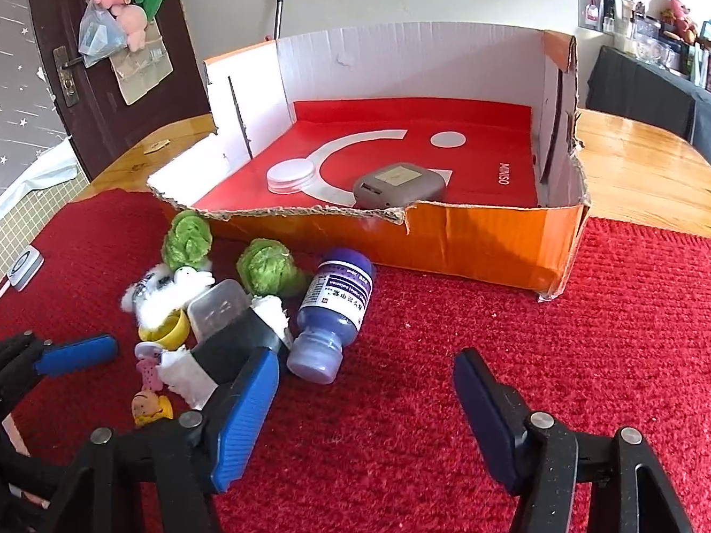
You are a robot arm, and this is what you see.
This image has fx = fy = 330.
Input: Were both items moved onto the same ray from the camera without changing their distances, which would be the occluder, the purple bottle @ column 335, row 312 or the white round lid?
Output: The purple bottle.
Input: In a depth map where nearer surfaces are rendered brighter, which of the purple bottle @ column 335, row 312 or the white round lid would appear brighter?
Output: The purple bottle.
